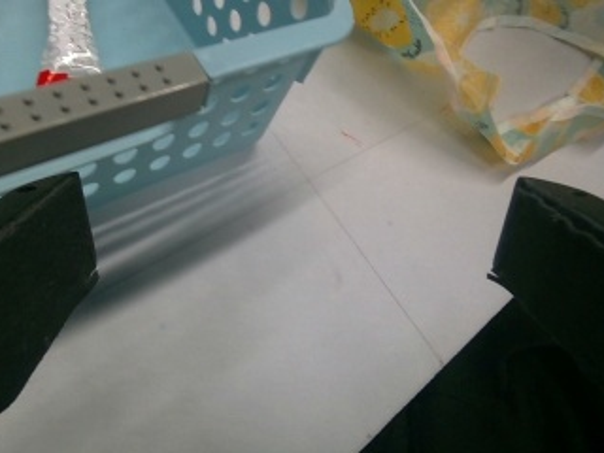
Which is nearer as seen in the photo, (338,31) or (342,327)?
(338,31)

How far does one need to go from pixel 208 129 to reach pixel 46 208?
10.2 centimetres

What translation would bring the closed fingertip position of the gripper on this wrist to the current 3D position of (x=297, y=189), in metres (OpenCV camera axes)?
(0.002, -0.014, 0.099)

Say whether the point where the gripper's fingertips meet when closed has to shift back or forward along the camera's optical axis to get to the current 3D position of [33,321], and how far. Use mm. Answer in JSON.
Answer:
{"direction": "back", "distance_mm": 44}

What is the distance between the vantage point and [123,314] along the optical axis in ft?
0.50

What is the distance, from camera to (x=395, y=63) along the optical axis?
0.28 metres

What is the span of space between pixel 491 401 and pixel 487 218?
0.10 m

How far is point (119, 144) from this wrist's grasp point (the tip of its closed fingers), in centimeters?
6.3

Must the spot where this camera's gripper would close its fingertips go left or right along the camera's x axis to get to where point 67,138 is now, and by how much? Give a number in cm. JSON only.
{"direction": "left", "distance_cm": 5.2}

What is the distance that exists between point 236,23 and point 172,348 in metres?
0.15

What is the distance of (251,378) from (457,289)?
0.381 ft

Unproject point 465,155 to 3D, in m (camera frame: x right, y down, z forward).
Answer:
(0.100, -0.044, 0.262)

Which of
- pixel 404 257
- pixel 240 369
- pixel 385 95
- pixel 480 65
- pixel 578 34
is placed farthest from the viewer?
pixel 578 34

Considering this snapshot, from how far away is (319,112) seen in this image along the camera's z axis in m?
0.23

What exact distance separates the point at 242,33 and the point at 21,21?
109mm

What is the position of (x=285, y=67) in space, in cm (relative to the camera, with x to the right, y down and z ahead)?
(-0.6, -5.9, 15.1)

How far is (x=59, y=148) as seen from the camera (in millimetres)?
95

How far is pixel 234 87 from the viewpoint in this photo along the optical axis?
0.14m

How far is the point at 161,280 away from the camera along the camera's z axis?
0.539ft

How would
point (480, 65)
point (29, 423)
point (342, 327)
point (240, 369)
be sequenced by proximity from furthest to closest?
point (480, 65)
point (342, 327)
point (240, 369)
point (29, 423)

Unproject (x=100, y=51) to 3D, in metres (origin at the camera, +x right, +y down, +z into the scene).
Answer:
(-0.099, -0.086, 0.193)

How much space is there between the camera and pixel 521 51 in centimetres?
32.7

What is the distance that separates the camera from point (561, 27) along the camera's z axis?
1.165 feet

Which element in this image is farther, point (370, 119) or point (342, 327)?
point (370, 119)

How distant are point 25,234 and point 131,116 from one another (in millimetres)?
50

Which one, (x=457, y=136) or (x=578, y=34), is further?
(x=578, y=34)

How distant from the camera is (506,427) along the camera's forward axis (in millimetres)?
189
